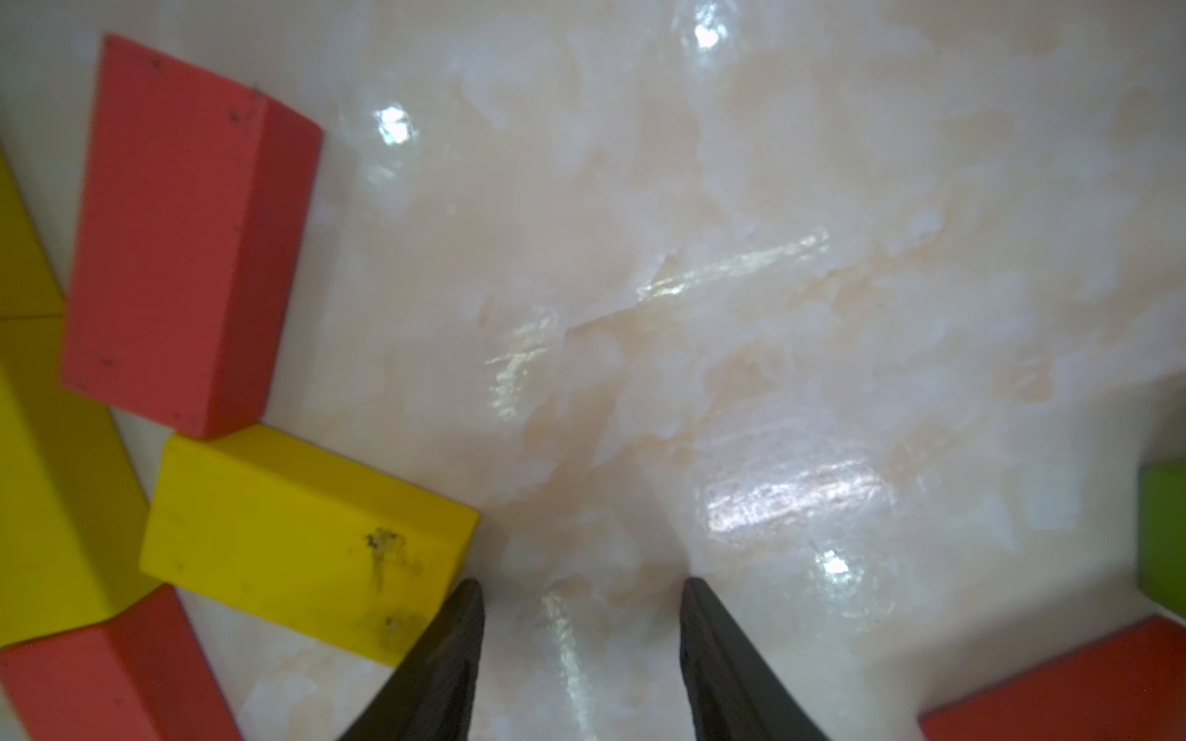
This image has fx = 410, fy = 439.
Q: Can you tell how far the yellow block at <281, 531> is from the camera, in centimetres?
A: approx. 8.4 cm
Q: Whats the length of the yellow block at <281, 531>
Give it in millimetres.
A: approx. 62 mm
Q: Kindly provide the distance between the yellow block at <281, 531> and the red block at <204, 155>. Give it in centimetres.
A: approx. 6.8 cm
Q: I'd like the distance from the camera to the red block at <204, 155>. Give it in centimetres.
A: approx. 7.3 cm
